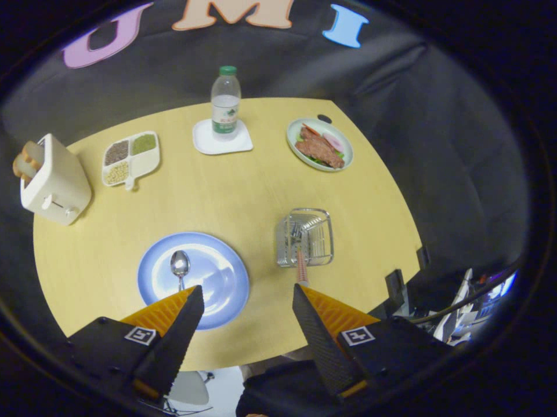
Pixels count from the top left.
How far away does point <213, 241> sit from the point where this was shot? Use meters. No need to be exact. 0.32 meters.
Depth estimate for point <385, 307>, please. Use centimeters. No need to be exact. 74 centimeters.
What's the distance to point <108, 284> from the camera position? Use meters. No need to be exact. 0.24 meters.
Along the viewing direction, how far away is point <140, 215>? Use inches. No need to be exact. 12 inches.
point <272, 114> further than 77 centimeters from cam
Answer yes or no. No.
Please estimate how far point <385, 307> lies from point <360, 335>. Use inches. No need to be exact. 40 inches.
